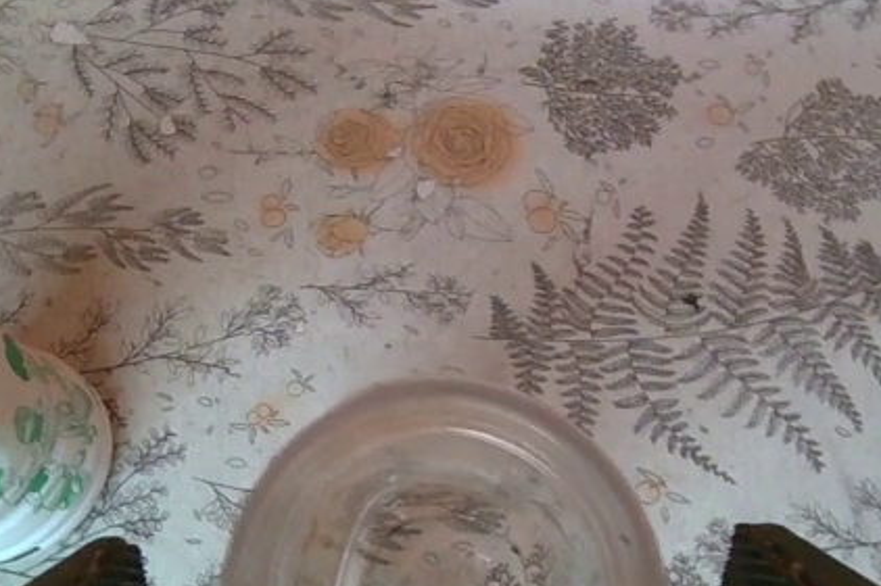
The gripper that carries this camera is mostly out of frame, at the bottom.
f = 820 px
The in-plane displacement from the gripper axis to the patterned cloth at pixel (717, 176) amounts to 10.6 cm right and 2.2 cm down.
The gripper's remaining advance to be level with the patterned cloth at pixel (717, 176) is 21.4 cm.
